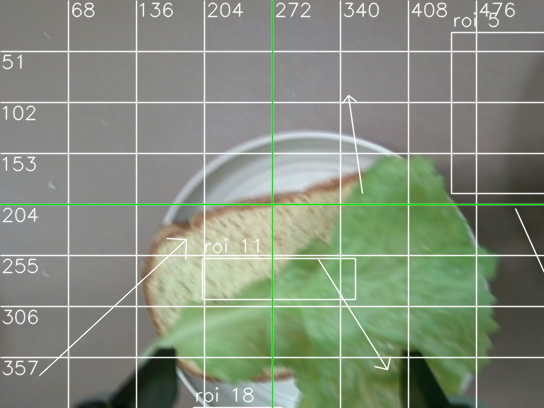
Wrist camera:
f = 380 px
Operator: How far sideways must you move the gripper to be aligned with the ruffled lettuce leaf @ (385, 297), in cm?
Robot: 3.7 centimetres to the right
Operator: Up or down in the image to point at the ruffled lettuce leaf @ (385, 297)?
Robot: up
